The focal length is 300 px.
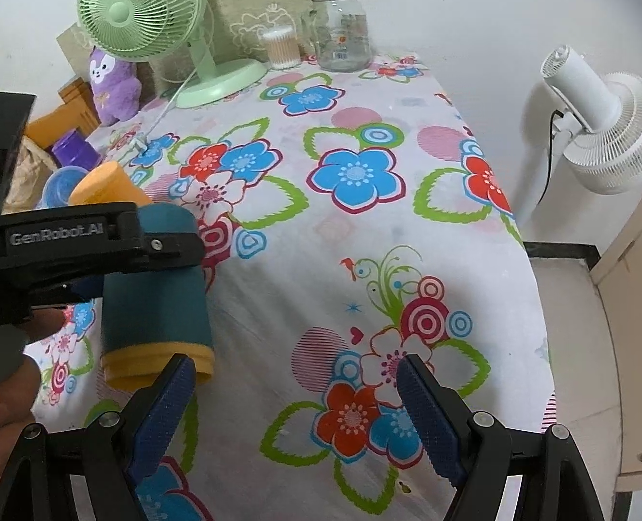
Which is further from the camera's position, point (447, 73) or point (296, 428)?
point (447, 73)

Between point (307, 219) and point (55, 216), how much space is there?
0.17 metres

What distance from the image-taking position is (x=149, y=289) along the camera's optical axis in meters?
0.13

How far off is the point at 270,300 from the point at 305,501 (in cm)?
12.2

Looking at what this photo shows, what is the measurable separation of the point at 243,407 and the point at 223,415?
14mm

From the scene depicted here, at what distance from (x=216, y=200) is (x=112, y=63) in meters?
0.49

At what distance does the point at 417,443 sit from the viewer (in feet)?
0.41

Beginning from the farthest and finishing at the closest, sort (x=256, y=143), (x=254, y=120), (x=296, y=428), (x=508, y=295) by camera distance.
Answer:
(x=254, y=120)
(x=256, y=143)
(x=508, y=295)
(x=296, y=428)

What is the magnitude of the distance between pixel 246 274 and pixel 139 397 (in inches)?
5.12

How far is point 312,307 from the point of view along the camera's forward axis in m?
0.18

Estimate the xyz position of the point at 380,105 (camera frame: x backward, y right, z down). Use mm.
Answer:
(-311, 73, -182)

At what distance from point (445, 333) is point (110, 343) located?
0.597 feet

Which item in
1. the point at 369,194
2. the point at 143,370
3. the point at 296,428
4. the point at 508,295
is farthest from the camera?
the point at 369,194

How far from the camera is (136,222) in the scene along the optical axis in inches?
3.50

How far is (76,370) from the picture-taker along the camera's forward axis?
6.69 inches

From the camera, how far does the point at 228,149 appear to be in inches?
11.79

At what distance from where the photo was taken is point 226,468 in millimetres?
127

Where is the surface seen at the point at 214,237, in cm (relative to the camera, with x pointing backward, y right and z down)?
(-22.3, -8.3, -1.9)

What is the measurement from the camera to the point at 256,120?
1.081 ft

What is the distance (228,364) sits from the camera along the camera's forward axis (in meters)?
0.16

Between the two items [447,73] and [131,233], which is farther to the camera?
[447,73]

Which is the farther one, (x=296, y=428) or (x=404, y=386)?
(x=296, y=428)

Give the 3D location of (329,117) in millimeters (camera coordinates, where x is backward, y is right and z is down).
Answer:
(-305, 12, -160)
